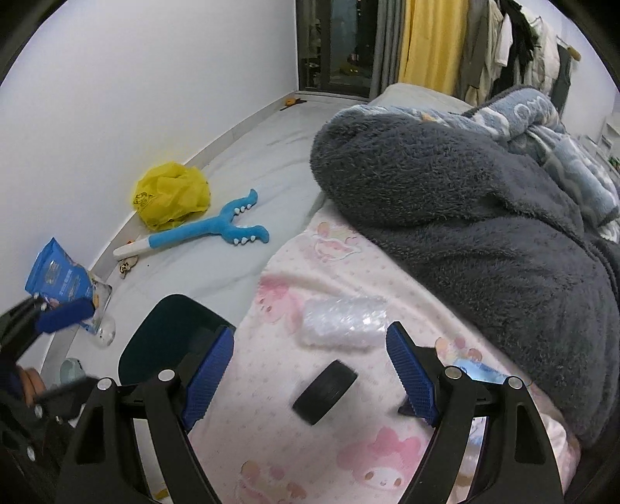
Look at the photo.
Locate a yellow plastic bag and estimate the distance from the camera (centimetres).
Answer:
<170, 197>, 80 cm
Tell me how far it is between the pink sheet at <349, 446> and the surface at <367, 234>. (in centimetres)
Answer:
about 19 cm
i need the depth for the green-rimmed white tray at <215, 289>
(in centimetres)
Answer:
The camera can't see the green-rimmed white tray from here.
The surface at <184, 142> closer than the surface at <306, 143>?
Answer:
yes
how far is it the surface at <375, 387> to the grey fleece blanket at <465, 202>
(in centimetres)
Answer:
about 16 cm
